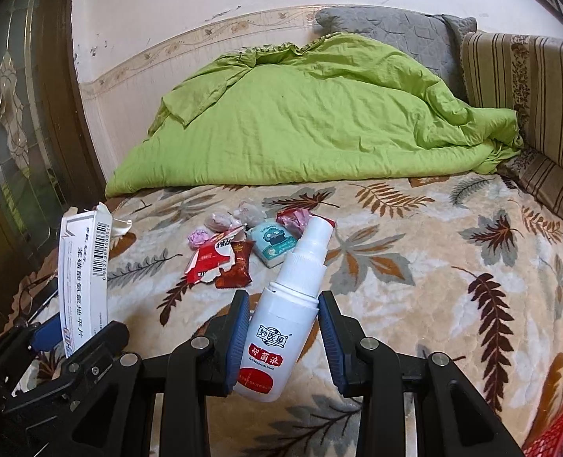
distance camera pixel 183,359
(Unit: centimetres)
I'd say 6.6 centimetres.
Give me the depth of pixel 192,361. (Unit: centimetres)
Pixel 192,361 sits about 6.5 centimetres away.
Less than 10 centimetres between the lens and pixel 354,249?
nope
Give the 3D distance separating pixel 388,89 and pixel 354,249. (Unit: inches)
approx 22.4 inches
